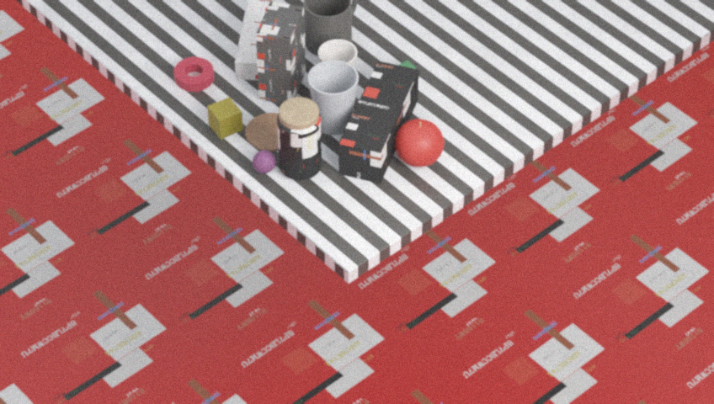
What depth does the camera see the box located at 378,122 at? Measure in feet. Reply in plain English. The camera sees the box located at 378,122 at a depth of 11.4 ft.
Please give distance of the ball located at 263,162 from the box located at 378,122. Measure in feet. Reply in plain English. The straight-line distance between the ball located at 263,162 and the box located at 378,122 is 0.7 ft.
How far into the scene is the ball located at 263,162, counting from the camera? Measure in feet. Reply in plain English. Measured from the camera, the ball located at 263,162 is 11.4 ft away.
Is the cube located at 225,118 more in the foreground than pixel 271,325? Yep
Depth reading at pixel 199,219? Measure in feet. Reply in plain English. Looking through the camera, pixel 199,219 is about 15.2 ft away.
Work out how far pixel 403,138 is from the camera's viewpoint. Measure in feet. Reply in plain English. Measured from the camera, pixel 403,138 is 11.4 ft away.
Is it pixel 43,93 or pixel 602,87 that's closer to the camera? Reply in plain English. When pixel 43,93 and pixel 602,87 are compared by distance to the camera, the closer is pixel 602,87.
Give me the depth of pixel 239,39. Measure in feet. Reply in plain English. The distance between the lens and pixel 239,39 is 12.3 ft.
